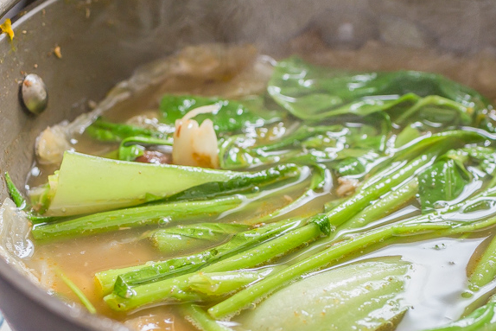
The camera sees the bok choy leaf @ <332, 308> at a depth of 24.5 centimeters.
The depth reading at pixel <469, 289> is 26.1 centimeters.
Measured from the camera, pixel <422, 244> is 27.8 centimeters away.
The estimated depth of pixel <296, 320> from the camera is 24.3 centimeters.
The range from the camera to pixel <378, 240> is 27.3 centimeters.
